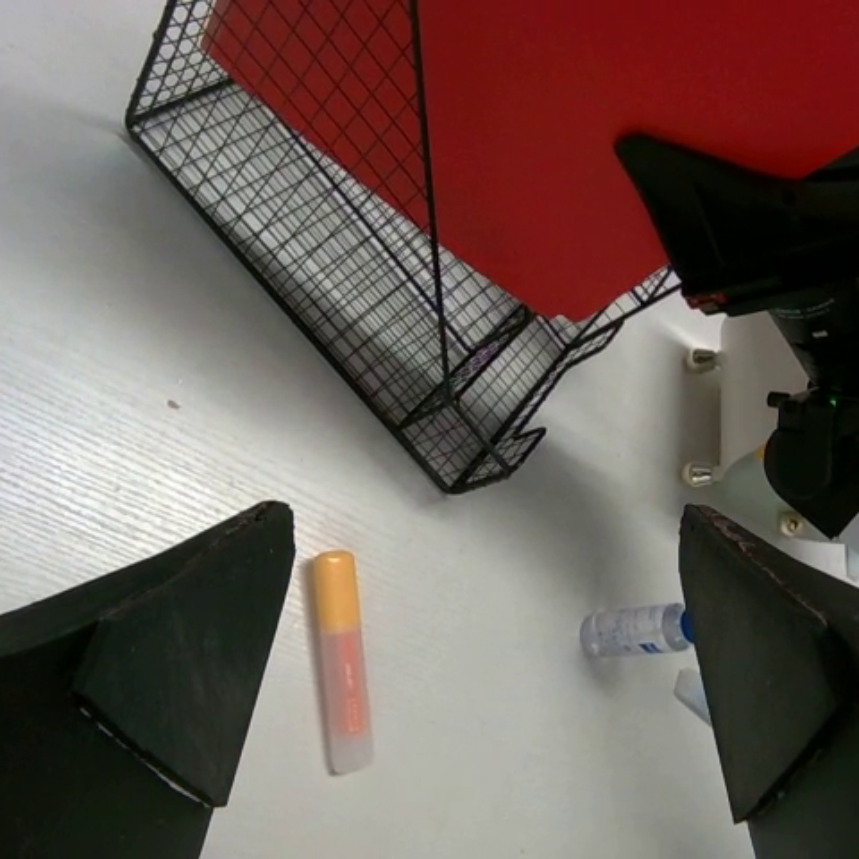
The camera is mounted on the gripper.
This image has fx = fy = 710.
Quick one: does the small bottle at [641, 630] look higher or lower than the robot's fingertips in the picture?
The small bottle at [641, 630] is lower in the picture.
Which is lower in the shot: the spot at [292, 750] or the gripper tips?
In the shot, the spot at [292, 750] appears lower than the gripper tips.
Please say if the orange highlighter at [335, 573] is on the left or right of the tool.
Confirmed: left.
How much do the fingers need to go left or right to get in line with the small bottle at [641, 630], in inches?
That's 3.7 inches right.
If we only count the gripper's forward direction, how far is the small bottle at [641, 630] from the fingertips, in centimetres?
11.8 centimetres forward.
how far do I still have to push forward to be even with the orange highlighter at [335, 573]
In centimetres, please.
Something like 10.9 centimetres.
